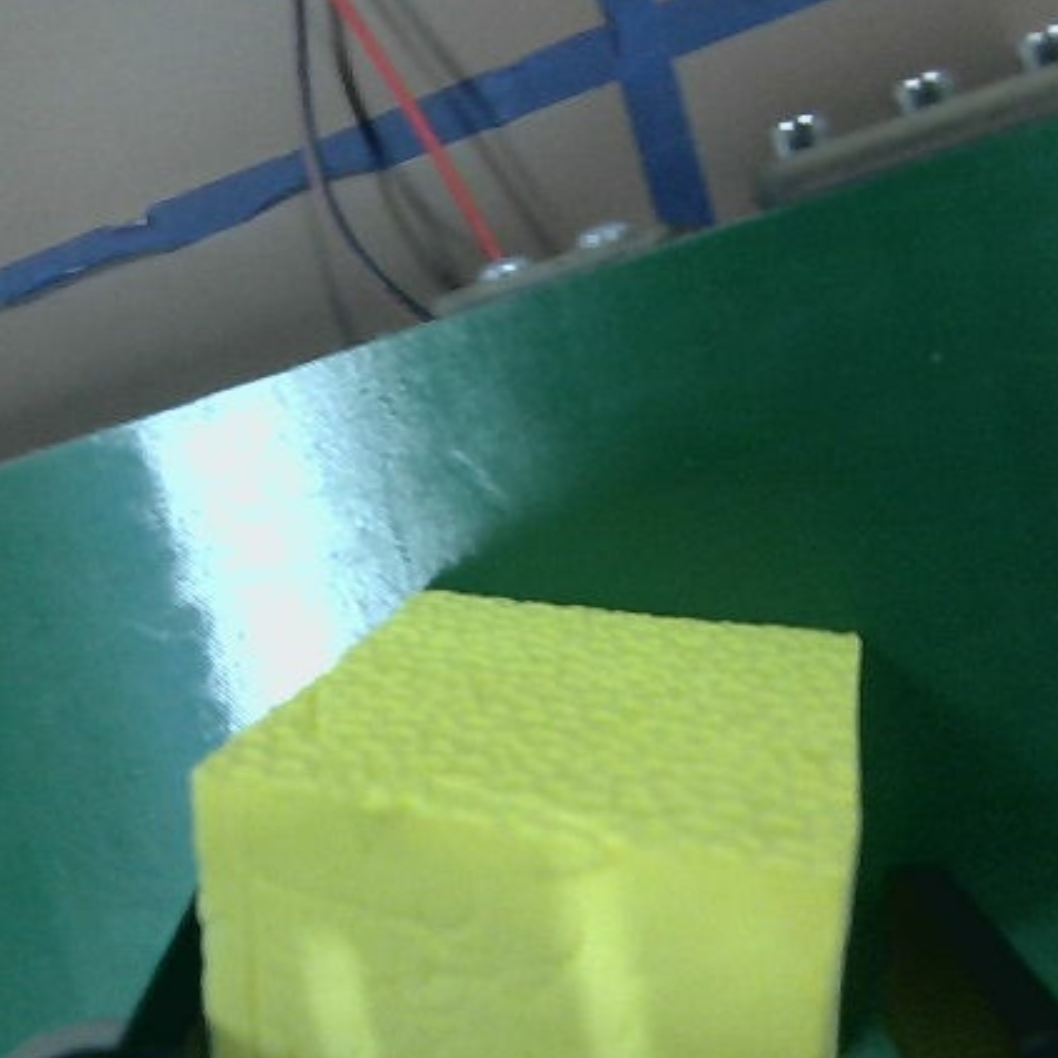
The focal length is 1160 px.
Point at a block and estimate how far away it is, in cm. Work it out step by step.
Location: (539, 841)
Opposite edges: (196, 841), (859, 841)
Span in pixels = 859 − 196 = 663 px
Real span ≈ 6.3 cm
Depth = focal length × real span ÷ span in pixels = 1160 × 6.3 ÷ 663 = 11.0 cm
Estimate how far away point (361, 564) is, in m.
0.161
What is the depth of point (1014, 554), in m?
0.134
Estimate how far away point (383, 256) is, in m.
0.223
